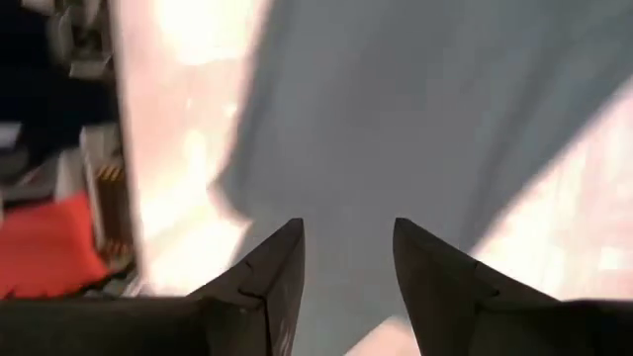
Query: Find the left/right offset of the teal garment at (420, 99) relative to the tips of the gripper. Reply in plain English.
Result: Centering the tool tip on the teal garment at (420, 99) calls for a sideways translation of 6.4 cm to the right.
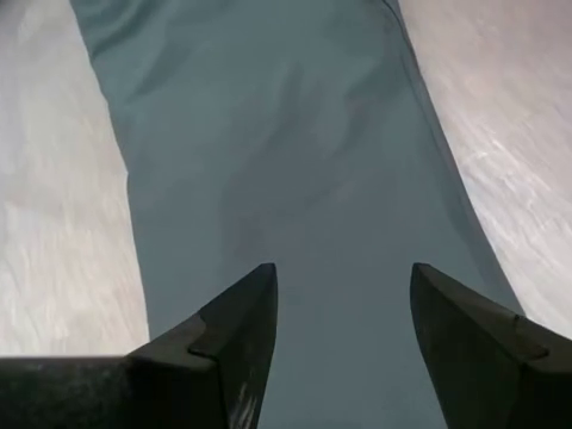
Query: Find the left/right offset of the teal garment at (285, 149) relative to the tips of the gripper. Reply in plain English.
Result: Centering the tool tip on the teal garment at (285, 149) calls for a sideways translation of 2.7 cm to the left.
